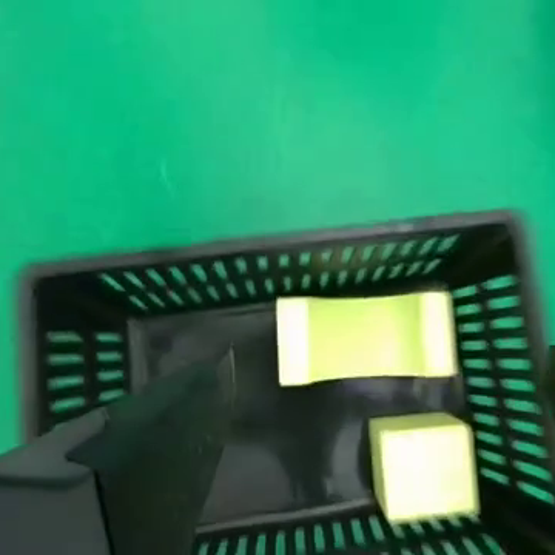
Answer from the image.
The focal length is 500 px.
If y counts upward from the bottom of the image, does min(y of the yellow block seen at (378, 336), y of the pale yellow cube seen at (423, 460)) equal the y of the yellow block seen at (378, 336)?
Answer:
no
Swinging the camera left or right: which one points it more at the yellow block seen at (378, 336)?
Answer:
right
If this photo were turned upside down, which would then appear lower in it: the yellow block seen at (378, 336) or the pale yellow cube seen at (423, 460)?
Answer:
the yellow block
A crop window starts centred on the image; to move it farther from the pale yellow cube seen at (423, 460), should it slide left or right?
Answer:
left
